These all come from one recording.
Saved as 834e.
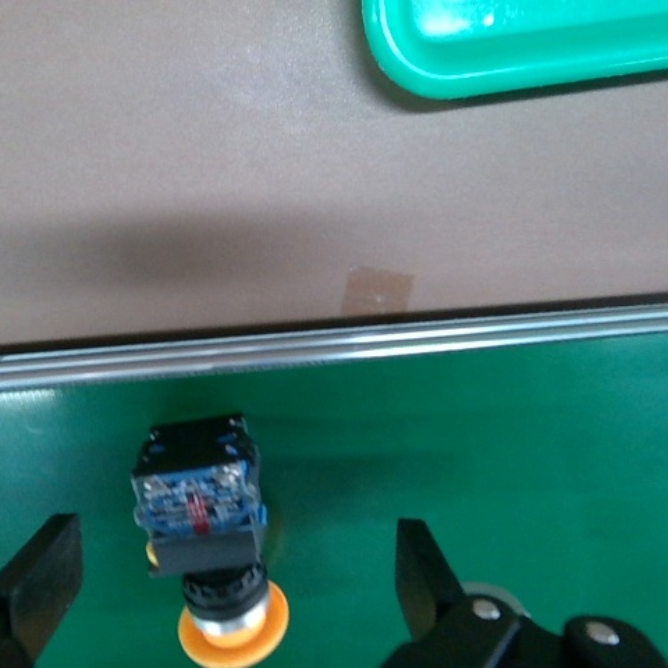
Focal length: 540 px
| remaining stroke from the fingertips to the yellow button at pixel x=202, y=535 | 29 millimetres. |
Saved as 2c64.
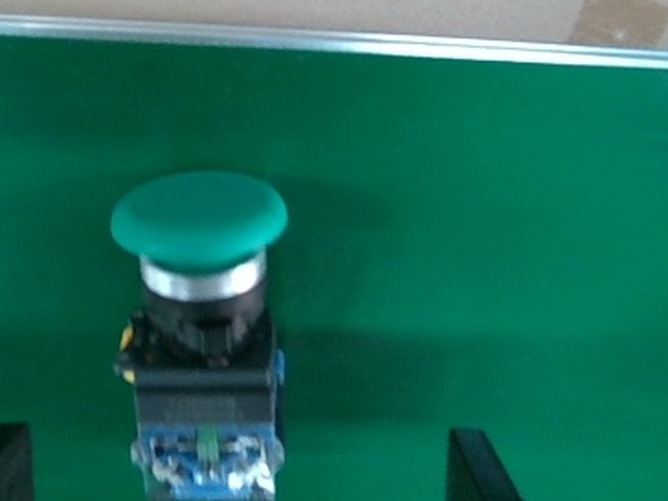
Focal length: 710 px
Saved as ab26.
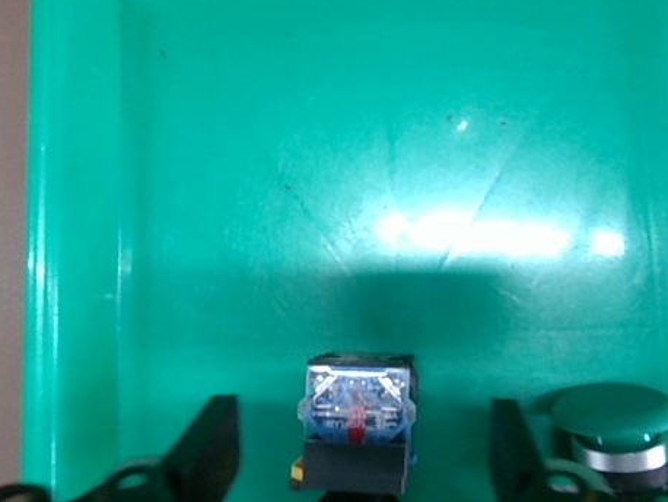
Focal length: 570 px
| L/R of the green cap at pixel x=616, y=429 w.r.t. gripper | Right. |
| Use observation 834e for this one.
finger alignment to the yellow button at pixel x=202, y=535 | 17 millimetres left, 16 millimetres down. |
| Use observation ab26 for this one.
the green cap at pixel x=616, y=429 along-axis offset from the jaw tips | 8 millimetres. |
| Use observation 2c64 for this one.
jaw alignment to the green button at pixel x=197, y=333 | 11 millimetres left, 26 millimetres up. |
